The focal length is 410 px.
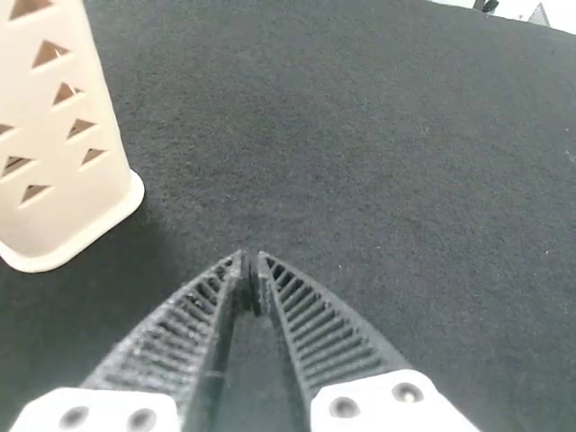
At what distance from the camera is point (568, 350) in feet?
0.602

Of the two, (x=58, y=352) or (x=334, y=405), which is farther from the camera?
(x=58, y=352)

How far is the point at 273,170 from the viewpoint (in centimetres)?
23.1

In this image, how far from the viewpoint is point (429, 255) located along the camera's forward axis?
0.207 meters

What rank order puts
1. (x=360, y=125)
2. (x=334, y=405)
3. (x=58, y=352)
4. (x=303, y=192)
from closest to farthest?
(x=334, y=405), (x=58, y=352), (x=303, y=192), (x=360, y=125)

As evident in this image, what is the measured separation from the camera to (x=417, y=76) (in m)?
0.290

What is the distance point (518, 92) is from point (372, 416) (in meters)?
0.287

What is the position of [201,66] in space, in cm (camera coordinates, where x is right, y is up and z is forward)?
(-5.6, 9.8, 28.0)

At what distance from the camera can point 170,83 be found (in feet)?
0.879

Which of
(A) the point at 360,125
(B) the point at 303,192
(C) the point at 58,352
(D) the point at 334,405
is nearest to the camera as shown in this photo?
(D) the point at 334,405

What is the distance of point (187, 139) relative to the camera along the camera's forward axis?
0.789 feet

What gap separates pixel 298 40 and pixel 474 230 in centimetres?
18.7

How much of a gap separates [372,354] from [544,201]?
195mm

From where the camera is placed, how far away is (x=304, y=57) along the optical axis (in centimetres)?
29.5

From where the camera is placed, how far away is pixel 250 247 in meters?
0.201

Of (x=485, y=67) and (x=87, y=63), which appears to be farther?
(x=485, y=67)

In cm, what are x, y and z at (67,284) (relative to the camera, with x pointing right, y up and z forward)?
(-9.7, -3.3, 18.4)

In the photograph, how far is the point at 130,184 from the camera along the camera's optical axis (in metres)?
0.203

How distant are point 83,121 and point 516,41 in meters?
0.327

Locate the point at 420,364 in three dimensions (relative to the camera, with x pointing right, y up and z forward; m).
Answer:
(0.059, -0.066, 0.175)

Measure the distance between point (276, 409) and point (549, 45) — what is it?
343mm

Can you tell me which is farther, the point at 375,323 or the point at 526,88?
the point at 526,88

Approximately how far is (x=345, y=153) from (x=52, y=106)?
15.4 cm
